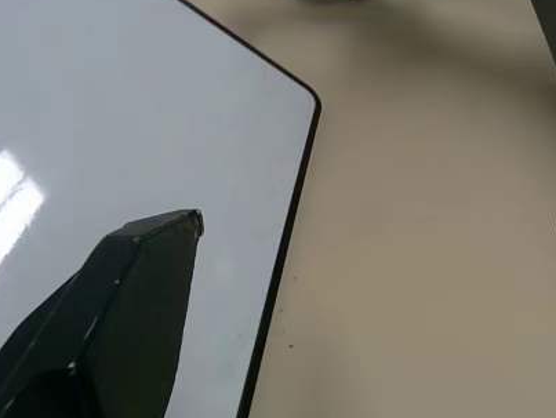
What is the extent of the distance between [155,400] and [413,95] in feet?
0.972

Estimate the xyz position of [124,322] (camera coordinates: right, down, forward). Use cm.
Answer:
(-1.9, 1.4, 7.1)

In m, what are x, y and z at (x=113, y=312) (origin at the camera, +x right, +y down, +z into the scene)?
(-0.019, 0.012, 0.068)

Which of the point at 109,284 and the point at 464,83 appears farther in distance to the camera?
the point at 464,83

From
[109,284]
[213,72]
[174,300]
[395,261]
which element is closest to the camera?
[109,284]

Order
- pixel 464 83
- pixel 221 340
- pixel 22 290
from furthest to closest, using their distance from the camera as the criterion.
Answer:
pixel 464 83
pixel 221 340
pixel 22 290

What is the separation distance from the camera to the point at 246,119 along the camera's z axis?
0.292m

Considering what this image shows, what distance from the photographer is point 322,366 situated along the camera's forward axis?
0.215 meters

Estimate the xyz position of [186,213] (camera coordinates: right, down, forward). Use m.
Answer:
(-0.016, 0.001, 0.102)

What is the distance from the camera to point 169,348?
88 mm

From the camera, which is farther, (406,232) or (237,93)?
(237,93)

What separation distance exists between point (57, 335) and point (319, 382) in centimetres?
16.0

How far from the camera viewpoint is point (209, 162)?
0.853 feet

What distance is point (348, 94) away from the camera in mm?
349

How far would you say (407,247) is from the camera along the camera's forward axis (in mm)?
252

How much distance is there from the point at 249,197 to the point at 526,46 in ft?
0.809

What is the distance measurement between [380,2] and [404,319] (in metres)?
0.313

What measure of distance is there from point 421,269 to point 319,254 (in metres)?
0.047

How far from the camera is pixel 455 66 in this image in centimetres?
36.0

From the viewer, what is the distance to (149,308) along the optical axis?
3.11 inches

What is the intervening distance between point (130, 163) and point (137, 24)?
3.61 inches

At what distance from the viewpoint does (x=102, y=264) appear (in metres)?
0.074

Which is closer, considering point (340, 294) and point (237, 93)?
point (340, 294)
